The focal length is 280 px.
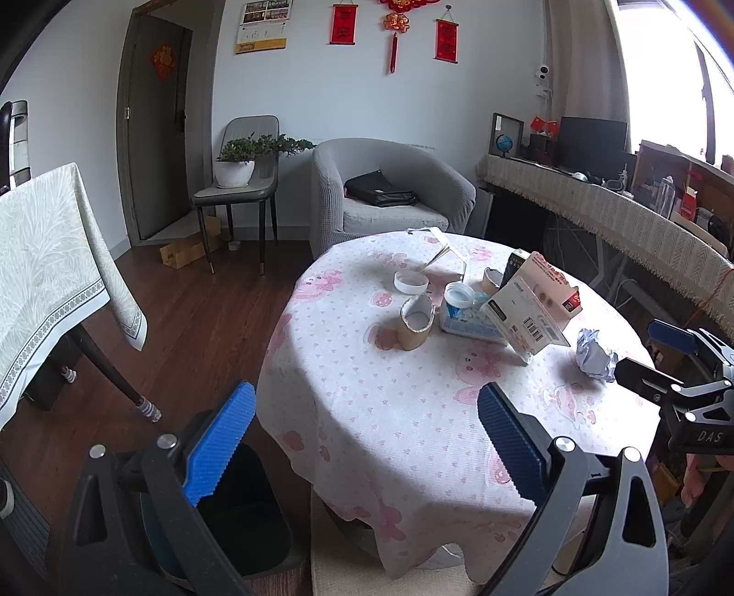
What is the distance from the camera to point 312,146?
1.34m

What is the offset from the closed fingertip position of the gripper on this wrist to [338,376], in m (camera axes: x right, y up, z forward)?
(-0.020, -0.020, 0.078)

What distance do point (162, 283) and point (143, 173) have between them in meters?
1.23

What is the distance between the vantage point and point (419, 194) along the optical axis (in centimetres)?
136.2

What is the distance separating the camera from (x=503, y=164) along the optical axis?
1346mm

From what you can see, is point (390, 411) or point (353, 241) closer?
point (390, 411)

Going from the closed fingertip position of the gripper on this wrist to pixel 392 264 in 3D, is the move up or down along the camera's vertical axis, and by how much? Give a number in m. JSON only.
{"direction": "up", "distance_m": 0.088}

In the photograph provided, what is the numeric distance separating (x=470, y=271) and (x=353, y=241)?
18.4 cm

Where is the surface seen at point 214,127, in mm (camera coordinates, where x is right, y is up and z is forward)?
(-938, 1101, 1319)

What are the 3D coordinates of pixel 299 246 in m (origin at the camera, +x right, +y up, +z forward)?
(-0.405, 0.353, 1.696)

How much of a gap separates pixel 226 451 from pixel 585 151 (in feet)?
6.21

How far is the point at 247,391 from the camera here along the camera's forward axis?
9.9 cm

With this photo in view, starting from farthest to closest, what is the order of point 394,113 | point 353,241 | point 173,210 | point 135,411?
point 173,210
point 394,113
point 135,411
point 353,241

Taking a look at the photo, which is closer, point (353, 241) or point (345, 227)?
point (353, 241)

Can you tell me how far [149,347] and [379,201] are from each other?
1.18 m

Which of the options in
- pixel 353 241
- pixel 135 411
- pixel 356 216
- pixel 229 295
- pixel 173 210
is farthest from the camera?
pixel 173 210

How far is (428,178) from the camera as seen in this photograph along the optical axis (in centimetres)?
130.6

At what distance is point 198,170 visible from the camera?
2200 millimetres

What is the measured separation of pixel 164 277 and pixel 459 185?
1614 millimetres

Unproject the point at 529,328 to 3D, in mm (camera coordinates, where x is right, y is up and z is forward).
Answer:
(160, -24, 241)

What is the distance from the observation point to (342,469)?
0.594ft

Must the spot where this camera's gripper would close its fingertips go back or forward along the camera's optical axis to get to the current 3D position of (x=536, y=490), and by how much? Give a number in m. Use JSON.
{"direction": "back", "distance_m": 0.074}

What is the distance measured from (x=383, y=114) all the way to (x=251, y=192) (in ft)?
2.97

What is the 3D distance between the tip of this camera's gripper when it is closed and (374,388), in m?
0.08

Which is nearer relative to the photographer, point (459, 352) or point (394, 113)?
point (459, 352)

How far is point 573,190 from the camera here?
850mm

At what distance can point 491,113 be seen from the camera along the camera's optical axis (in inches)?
54.15
